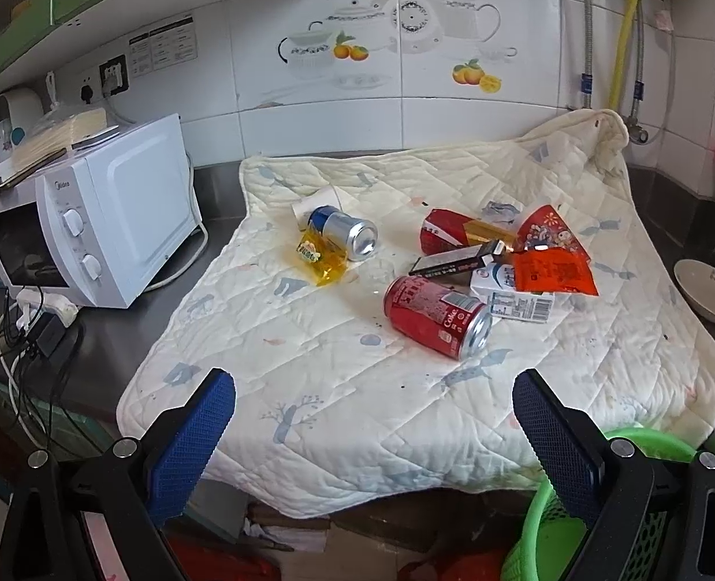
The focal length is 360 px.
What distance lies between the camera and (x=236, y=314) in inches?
18.03

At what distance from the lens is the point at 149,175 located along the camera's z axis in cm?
50.0

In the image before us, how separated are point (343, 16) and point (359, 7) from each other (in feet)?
0.111

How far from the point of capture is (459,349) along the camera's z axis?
34.3cm

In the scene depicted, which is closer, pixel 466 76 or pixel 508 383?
pixel 508 383

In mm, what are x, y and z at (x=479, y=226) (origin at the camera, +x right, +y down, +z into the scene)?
(173, -90, 478)

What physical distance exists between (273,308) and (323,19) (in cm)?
52.0

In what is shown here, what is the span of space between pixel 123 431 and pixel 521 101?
842 millimetres

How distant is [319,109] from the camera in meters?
0.620

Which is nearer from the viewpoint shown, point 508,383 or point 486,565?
point 508,383

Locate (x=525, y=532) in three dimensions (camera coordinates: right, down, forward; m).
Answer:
(0.149, 0.225, 0.244)

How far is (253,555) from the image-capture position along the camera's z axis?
764mm

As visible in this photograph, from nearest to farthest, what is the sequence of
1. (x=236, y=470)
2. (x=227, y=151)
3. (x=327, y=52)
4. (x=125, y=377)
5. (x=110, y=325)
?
(x=236, y=470) < (x=125, y=377) < (x=110, y=325) < (x=327, y=52) < (x=227, y=151)

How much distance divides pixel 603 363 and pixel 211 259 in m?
0.625

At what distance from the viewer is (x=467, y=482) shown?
0.332 m

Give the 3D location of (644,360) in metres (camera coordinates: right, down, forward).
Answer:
(0.345, 0.091, 0.322)

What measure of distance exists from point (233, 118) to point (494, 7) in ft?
1.842

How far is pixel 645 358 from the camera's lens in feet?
1.068

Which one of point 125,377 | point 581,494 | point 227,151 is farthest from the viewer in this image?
point 227,151

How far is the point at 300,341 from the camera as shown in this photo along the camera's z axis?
0.412 metres

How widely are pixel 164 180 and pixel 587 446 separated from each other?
26.10 inches

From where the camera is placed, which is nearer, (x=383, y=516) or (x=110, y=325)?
(x=110, y=325)

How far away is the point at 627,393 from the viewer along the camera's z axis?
29.6 cm
